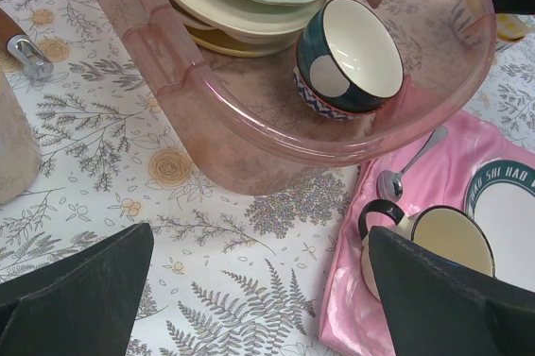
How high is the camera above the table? 33.3 centimeters
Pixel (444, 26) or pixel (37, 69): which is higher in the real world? pixel (444, 26)
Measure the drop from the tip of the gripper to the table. 19.4 centimeters
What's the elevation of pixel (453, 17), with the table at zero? 13.1 centimeters
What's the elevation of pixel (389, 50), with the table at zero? 7.6 centimeters
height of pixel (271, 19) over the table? 6.6 centimeters
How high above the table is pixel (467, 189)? 2.4 centimeters
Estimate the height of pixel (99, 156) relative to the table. 0.0 centimeters
